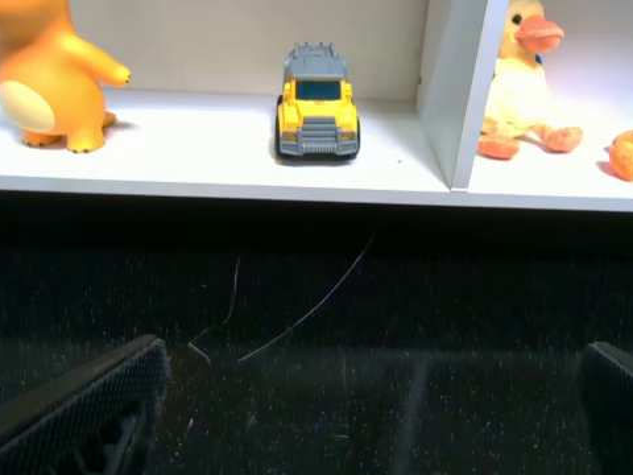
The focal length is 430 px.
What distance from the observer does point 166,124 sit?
38.0 centimetres

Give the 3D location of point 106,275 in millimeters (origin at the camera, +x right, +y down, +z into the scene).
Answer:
(-170, 31, 358)

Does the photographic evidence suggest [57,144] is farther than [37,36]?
Yes

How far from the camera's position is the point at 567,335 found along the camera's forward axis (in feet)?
0.989

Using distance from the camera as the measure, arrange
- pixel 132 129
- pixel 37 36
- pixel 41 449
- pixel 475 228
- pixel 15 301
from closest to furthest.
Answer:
pixel 41 449, pixel 37 36, pixel 15 301, pixel 132 129, pixel 475 228

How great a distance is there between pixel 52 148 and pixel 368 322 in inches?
10.71

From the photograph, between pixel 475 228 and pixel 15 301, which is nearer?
pixel 15 301

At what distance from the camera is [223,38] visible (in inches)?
16.87

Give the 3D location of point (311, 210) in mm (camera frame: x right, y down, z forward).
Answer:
(-4, -28, 446)

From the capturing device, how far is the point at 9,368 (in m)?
0.280

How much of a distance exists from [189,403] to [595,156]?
355 millimetres

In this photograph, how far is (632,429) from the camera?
0.075m

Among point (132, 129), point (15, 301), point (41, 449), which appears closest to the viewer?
point (41, 449)

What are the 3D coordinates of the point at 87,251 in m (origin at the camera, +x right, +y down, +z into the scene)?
(-0.198, 0.012, 0.384)

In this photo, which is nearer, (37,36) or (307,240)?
(37,36)

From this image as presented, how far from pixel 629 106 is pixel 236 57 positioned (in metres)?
0.398

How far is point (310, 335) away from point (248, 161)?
135 millimetres

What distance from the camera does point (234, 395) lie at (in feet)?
0.861

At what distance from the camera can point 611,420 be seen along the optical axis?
0.081 metres

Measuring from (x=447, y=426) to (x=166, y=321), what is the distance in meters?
0.203

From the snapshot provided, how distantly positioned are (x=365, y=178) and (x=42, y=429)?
25.5 cm

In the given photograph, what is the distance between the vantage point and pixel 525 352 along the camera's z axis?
0.288 meters

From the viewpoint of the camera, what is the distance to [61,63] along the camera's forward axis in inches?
11.77
